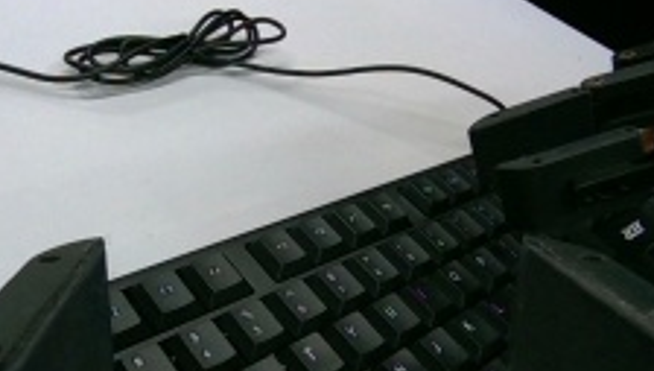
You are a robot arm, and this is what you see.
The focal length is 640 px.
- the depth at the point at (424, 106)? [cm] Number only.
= 39.5
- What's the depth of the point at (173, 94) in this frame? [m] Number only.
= 0.319
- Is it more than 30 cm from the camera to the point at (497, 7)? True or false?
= true
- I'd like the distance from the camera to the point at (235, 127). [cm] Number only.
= 31.3
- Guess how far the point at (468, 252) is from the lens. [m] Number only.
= 0.264
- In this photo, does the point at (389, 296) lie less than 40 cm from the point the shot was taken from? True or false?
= true
